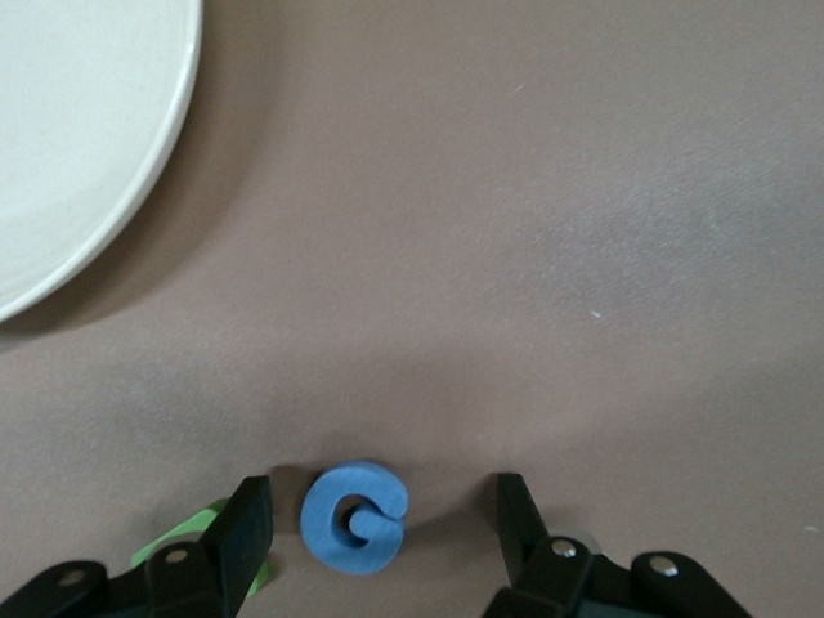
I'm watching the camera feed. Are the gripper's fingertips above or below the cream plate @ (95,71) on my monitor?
below
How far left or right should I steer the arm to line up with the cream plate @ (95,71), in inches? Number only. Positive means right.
-3.7
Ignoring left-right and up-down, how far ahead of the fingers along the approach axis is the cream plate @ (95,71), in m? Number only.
0.013
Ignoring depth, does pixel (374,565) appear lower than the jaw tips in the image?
yes
